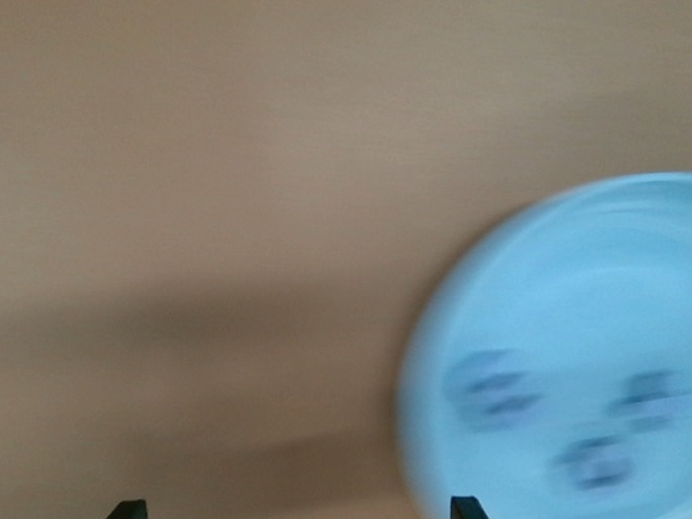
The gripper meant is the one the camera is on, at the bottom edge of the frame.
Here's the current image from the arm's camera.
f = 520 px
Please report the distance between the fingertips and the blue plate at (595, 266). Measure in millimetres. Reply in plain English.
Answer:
Distance from the fingertips to the blue plate at (595, 266): 165 mm.
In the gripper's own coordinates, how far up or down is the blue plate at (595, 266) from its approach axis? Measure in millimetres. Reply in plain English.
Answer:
Move 76 mm up.
